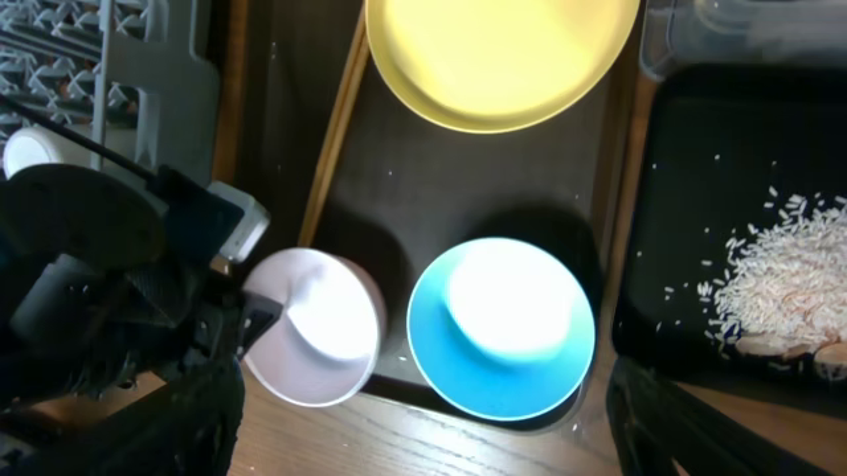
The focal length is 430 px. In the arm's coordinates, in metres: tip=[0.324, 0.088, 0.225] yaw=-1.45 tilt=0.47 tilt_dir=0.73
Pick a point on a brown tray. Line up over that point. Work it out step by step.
Brown tray: at (421, 187)
Where the gripper would land: (508, 272)
Offset right in the image ≈ -0.067 m
Offset up in the image ≈ 0.063 m
Image right, in the arm's axes = (cos(yaw), sin(yaw)) = (cos(-1.45), sin(-1.45)) = (0.121, -0.993)
Image up, in the arm's axes = (-sin(yaw), cos(yaw)) = (0.993, 0.121)
Move = offset right · image right + offset up · image up = -0.067 · (0.121, -0.993) + 0.063 · (0.993, 0.121) = (0.054, 0.074) m
Goal = tip + move = (0.324, 0.088) + (0.054, 0.074) = (0.378, 0.162) m
Length of the move = √(0.054² + 0.074²) = 0.092 m
Already lined up (within 0.02 m)? 0.092 ≥ 0.02, so no
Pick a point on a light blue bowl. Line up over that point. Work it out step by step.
Light blue bowl: at (504, 392)
Where the gripper would land: (508, 272)
Offset right in the image ≈ 0.001 m
Offset up in the image ≈ -0.085 m
Image right, in the arm's axes = (cos(yaw), sin(yaw)) = (cos(-1.45), sin(-1.45)) = (0.121, -0.993)
Image up, in the arm's axes = (-sin(yaw), cos(yaw)) = (0.993, 0.121)
Move = offset right · image right + offset up · image up = 0.001 · (0.121, -0.993) + (-0.085) · (0.993, 0.121) = (-0.084, -0.011) m
Goal = tip + move = (0.324, 0.088) + (-0.084, -0.011) = (0.240, 0.077) m
Length of the move = √((-0.084)² + (-0.011)²) = 0.085 m
Already lined up (within 0.02 m)? 0.085 ≥ 0.02, so no
